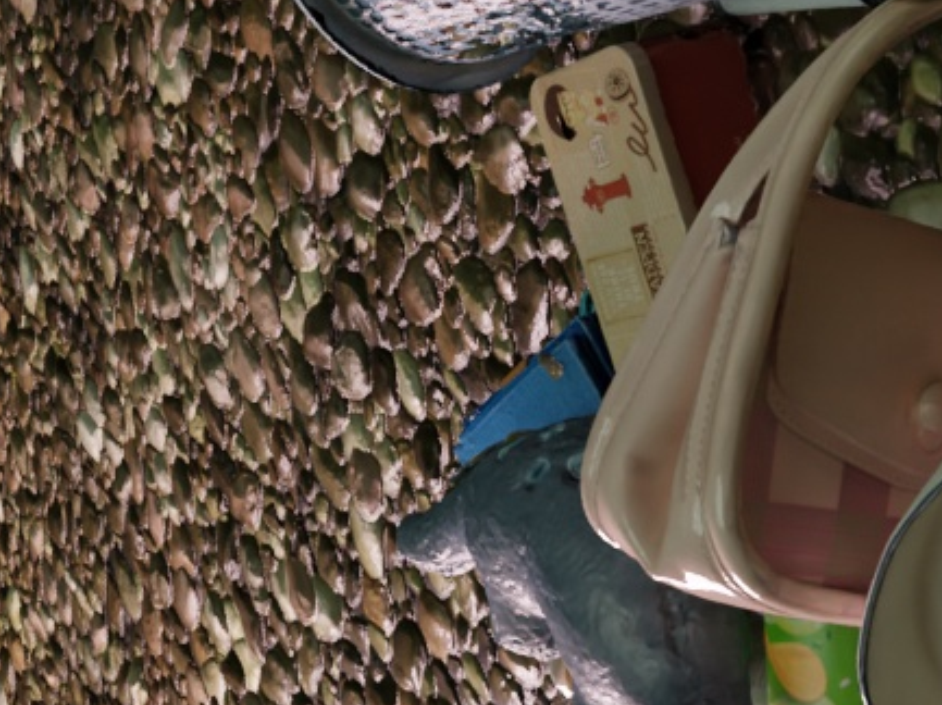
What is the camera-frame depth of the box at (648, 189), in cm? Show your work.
Edges: (539, 76), (628, 351)
Actual size across the line of sight ~ 13.1 cm
Apparent size = sqrt((628 - 539)**2 + (351 - 76)**2) = 289 px
Focal length ~ 2000 px
Depth = focal length * actual size / apparent size = 2000 * 13.1 / 289 = 90.7 cm
